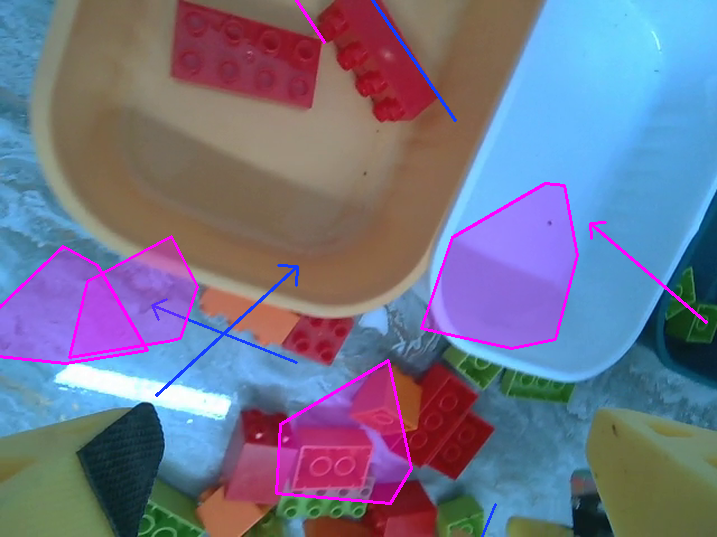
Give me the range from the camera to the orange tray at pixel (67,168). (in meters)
0.153m
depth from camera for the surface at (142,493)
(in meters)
0.087m
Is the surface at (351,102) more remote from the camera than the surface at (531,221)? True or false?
false
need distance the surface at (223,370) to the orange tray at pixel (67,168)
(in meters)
0.141m
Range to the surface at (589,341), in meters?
0.280m
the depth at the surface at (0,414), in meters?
0.221m
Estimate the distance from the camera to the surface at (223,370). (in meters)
0.255m
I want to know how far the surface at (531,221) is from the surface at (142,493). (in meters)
0.273m
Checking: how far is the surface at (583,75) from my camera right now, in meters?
0.279m
